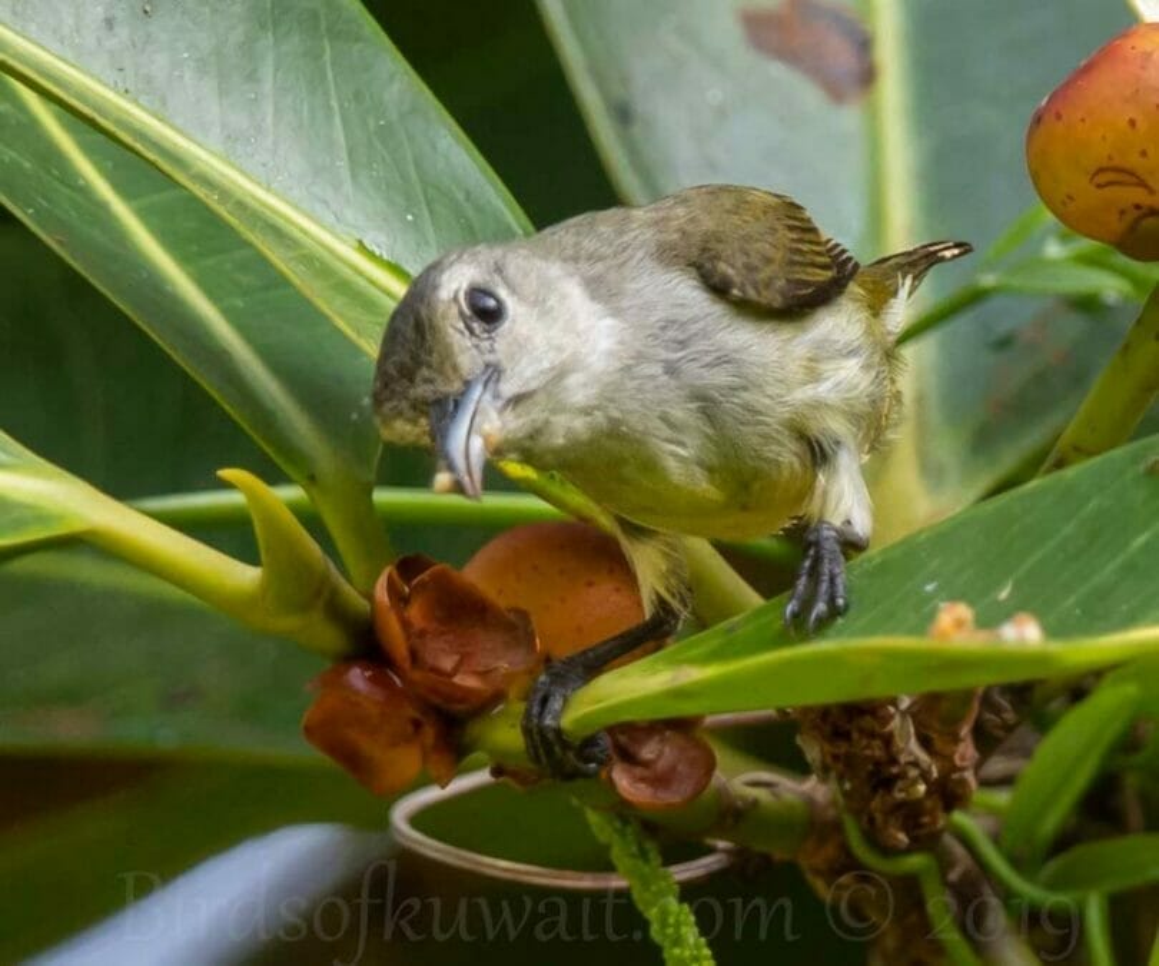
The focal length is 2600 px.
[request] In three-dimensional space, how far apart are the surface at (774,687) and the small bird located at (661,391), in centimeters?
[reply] 9.6 centimeters
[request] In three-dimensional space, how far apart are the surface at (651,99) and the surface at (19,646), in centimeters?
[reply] 10.9 centimeters
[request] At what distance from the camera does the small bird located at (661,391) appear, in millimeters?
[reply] 307 millimeters
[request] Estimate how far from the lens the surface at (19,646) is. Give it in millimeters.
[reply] 329 millimeters
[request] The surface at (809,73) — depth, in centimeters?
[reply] 35.4 centimeters
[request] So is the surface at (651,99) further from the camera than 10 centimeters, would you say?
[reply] Yes
